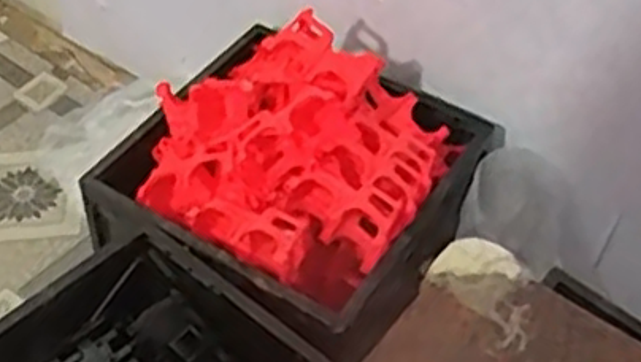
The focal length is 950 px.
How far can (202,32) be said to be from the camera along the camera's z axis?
66.14 inches

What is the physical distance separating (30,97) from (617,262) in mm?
1146

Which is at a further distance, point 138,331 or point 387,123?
point 387,123

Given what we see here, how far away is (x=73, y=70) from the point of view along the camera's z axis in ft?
6.277

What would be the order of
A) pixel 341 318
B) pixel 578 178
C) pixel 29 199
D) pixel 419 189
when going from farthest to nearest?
1. pixel 29 199
2. pixel 578 178
3. pixel 419 189
4. pixel 341 318

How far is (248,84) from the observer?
1.296 metres

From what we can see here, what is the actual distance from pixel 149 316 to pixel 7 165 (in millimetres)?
666

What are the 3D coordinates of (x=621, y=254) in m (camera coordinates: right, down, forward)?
(0.465, 0.114, 1.486)

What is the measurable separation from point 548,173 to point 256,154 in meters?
0.424

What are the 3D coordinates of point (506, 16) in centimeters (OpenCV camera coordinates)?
(25.8, -22.8, 132.6)

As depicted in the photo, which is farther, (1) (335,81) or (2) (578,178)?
(2) (578,178)

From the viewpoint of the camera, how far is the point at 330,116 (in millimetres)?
1239

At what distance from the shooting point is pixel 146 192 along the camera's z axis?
1271 millimetres

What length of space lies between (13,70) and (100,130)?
314 mm

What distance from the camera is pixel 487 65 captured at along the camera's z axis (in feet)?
4.578

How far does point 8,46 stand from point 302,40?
889 millimetres

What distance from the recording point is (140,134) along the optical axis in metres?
1.334

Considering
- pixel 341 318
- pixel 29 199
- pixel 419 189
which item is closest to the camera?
pixel 341 318

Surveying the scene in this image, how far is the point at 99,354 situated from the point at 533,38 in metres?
0.721

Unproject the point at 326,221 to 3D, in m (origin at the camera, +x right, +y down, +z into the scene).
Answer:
(0.007, 0.054, 1.266)

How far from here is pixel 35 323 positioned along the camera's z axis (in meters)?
1.177

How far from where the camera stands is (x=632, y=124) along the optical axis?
133.6 centimetres
